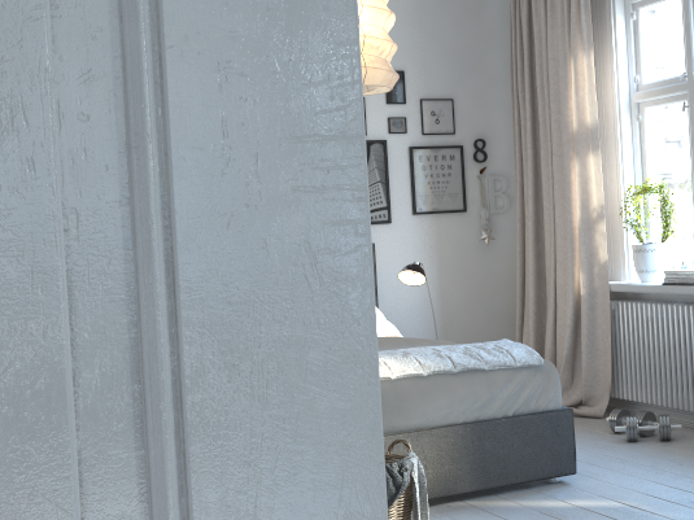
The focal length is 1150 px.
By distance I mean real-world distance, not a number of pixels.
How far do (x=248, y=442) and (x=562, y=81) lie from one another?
5.97 m

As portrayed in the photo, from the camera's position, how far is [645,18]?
6.29 m

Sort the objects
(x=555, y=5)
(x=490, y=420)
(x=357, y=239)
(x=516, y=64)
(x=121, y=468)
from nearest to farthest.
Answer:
(x=121, y=468) < (x=357, y=239) < (x=490, y=420) < (x=555, y=5) < (x=516, y=64)

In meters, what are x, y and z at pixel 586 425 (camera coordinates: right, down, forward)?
(1.29, 0.90, 6.15)

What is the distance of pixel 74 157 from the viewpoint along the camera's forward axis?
2.12 ft

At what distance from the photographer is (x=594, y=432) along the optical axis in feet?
19.5

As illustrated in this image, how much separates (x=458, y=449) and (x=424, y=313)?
242cm

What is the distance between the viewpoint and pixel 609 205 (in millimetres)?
6482

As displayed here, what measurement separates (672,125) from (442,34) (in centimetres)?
164

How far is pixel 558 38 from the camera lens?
642cm

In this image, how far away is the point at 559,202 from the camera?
6527mm

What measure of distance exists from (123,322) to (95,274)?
3 cm

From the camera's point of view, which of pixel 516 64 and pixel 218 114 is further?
pixel 516 64

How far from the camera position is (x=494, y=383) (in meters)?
4.70

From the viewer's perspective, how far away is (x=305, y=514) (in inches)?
27.1

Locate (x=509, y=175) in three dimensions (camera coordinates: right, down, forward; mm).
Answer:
(1030, -535, 7244)

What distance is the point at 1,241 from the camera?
62 centimetres

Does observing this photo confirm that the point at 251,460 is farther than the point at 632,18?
No

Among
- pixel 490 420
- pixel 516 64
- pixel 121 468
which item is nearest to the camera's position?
pixel 121 468

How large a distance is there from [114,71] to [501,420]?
420 cm

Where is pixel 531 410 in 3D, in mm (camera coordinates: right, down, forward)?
(772, 631, 4792)

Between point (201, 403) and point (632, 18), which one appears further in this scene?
point (632, 18)

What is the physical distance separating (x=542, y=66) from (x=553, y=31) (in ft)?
0.81
